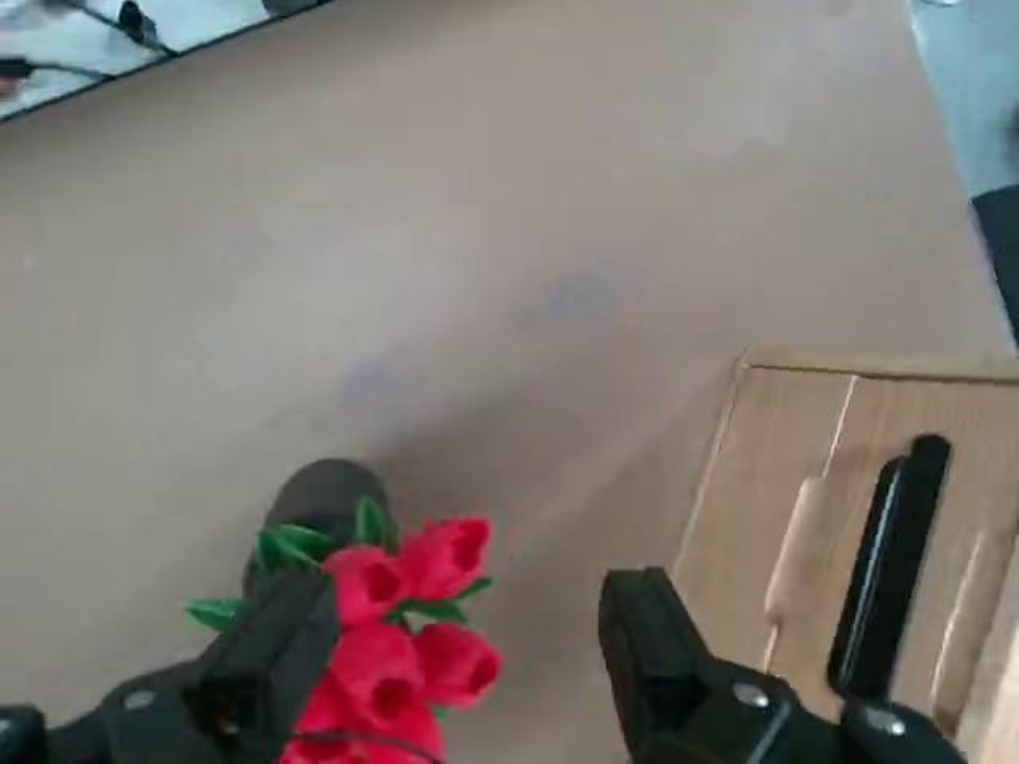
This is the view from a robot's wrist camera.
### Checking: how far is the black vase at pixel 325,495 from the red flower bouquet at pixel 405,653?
19.9 cm

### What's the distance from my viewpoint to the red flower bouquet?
24.9 cm

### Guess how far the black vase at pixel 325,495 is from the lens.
42.5 cm

